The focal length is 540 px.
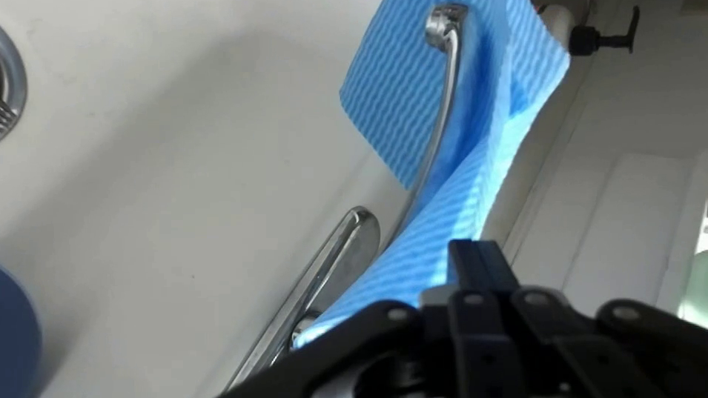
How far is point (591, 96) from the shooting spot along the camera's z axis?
67.7cm

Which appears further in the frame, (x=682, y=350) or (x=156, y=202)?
(x=156, y=202)

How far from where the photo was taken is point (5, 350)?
0.40 metres

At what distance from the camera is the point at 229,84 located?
0.56 metres

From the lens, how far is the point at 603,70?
0.70 metres

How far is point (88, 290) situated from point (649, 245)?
1.647 feet

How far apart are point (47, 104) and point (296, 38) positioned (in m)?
0.24

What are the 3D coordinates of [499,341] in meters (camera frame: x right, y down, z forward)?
(0.027, 0.027, 0.101)

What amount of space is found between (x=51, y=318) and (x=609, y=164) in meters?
0.56

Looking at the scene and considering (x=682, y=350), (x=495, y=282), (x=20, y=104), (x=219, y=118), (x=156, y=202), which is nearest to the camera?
(x=682, y=350)

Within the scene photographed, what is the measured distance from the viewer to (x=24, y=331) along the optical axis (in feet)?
1.30

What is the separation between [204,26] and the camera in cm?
54.5

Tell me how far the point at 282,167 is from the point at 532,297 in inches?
16.09

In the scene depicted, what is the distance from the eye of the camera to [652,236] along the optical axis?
0.51 m

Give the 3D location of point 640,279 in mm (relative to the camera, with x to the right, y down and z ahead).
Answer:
(263, 74, 487)

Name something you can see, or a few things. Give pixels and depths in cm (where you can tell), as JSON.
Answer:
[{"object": "sink", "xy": [144, 187], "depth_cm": 50.3}, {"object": "spout", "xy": [450, 74]}]

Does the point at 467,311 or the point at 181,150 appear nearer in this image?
the point at 467,311

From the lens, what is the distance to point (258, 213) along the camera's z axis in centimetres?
49.1
